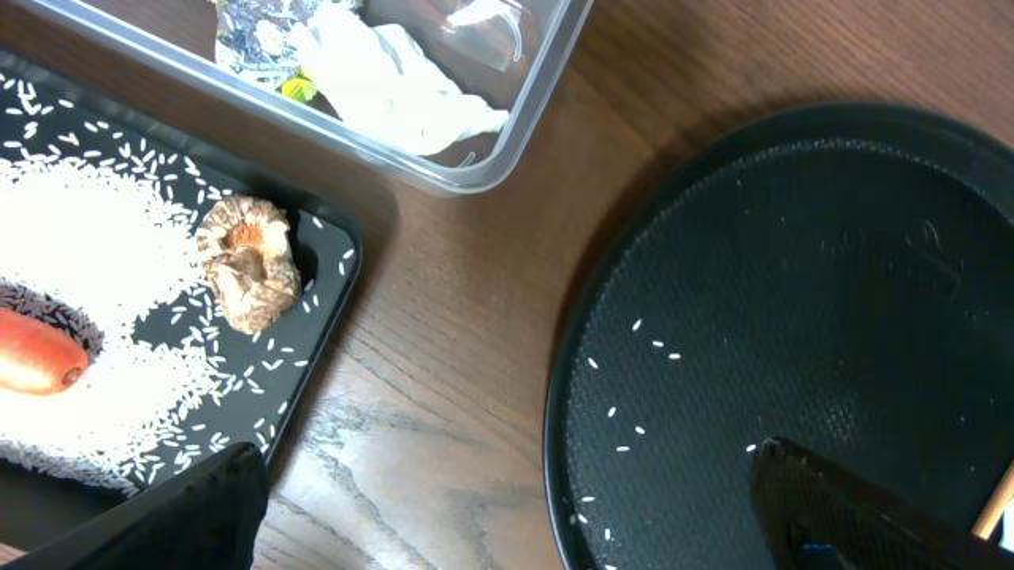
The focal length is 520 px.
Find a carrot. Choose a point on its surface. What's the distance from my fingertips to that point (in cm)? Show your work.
Where the fingertips would meet: at (506, 466), depth ≈ 9.5 cm
Carrot: at (43, 361), depth ≈ 23.0 cm
Forward = object depth - fingertip depth = 23.0 - 9.5 = 13.5 cm
Right of the fingertips ≈ -21.0 cm
Down from the fingertips ≈ 0.1 cm
Straight-line distance = sqrt(forward^2 + right^2 + down^2) = sqrt(13.5^2 + (-21.0)^2 + 0.1^2) = 25.0 cm
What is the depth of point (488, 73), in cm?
27.1
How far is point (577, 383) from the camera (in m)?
0.28
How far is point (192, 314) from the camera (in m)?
0.26
